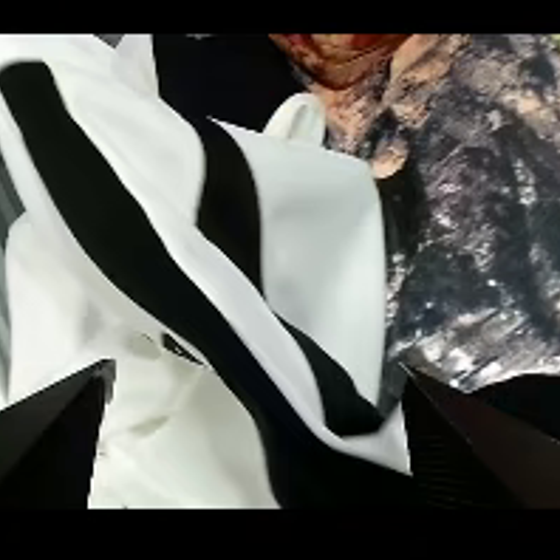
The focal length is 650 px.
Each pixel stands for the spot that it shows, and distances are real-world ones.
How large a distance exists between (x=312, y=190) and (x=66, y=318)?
0.759 feet

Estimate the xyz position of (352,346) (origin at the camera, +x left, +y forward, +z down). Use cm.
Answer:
(-5.0, 44.7, 4.6)

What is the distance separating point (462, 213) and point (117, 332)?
0.272m

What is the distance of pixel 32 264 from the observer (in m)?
0.546

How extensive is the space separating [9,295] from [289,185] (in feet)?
0.927

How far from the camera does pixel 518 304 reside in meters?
0.453

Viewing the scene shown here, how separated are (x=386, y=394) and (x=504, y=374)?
0.080 metres

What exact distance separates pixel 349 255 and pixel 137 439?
0.204 metres

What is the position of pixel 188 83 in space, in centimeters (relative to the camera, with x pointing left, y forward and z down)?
(7.6, 54.0, -16.2)

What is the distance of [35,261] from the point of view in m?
0.546

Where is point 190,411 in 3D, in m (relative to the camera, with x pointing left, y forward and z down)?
(0.065, 0.465, 0.096)

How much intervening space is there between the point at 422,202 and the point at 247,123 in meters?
0.154

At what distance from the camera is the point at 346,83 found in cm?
52.0

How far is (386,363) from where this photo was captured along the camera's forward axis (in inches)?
18.38

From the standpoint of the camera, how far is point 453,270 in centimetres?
47.2

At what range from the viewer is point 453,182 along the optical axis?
0.490 meters

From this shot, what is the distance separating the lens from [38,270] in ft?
1.783

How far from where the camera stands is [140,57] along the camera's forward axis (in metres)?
0.542
